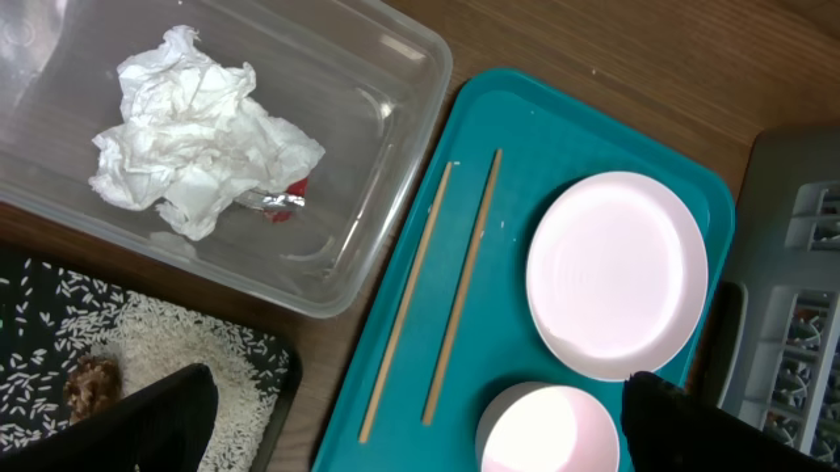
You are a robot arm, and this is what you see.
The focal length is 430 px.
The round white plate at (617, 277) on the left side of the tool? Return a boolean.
false
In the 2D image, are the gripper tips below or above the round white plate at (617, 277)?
below
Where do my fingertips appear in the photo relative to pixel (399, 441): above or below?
above
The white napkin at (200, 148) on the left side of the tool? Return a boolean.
true
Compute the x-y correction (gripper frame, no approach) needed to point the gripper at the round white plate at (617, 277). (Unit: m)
right: 0.182 metres, down: 0.135 metres
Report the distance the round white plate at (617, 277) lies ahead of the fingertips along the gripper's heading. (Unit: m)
0.268 metres
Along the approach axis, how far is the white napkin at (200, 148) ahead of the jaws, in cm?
19.4 centimetres
